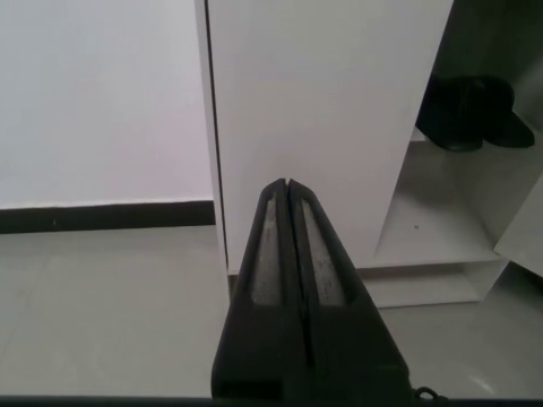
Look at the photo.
The floor at pixel (66, 295) and the spot at (440, 382): distance? Give it in m. No need to be exact. Answer: Approximately 0.75 metres.
The spot at (50, 109) and the spot at (490, 166): distance? Give it in m. No need to be exact. Answer: Approximately 0.84 metres.
The spot at (26, 269) and the spot at (446, 233): distance? Give it in m. No need to be exact. Answer: Approximately 0.89 metres.
The spot at (93, 69) and the spot at (410, 296): distance? Give it in m. No need to be exact. Answer: Approximately 0.75 metres.
How far is the floor at pixel (66, 295) from me, looking through this camera? Give it in m. No need to be exact. Answer: Approximately 0.75 metres.
